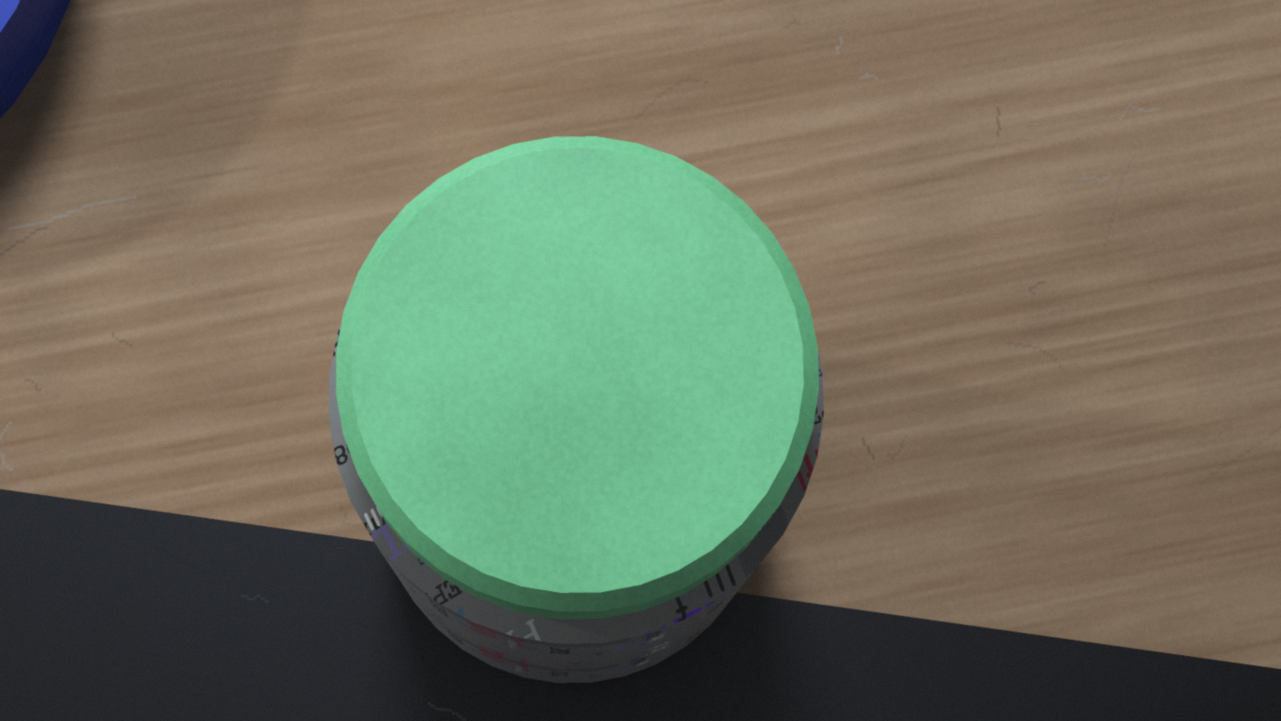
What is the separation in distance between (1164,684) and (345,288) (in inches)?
5.85

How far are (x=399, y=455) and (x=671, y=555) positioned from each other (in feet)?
0.110

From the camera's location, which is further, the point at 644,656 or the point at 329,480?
the point at 329,480

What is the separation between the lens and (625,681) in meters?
0.399

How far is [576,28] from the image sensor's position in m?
0.419

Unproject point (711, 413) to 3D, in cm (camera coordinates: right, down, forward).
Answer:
(0.8, 0.6, 28.9)

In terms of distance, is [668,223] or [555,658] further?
[555,658]

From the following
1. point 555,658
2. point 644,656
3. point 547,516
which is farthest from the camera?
point 644,656

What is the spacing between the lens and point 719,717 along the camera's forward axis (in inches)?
15.70

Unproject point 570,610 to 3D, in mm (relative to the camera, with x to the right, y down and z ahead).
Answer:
(-8, 29, 286)

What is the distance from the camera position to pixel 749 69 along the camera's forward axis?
0.419m

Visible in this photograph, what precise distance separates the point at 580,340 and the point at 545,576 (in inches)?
1.10

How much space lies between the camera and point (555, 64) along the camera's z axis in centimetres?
41.8

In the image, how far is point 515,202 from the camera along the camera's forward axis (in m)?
0.293

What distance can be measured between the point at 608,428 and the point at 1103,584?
0.472 ft

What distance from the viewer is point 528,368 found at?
0.949ft

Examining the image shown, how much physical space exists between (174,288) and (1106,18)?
0.537 feet

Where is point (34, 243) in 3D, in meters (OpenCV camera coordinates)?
(-0.100, -0.019, 0.409)

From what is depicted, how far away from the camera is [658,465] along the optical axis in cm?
28.8

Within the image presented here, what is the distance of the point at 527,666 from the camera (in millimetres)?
362

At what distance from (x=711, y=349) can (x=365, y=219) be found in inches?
5.31

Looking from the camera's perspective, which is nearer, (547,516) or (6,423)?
(547,516)

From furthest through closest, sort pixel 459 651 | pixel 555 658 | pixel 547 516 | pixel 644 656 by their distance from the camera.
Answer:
pixel 459 651
pixel 644 656
pixel 555 658
pixel 547 516
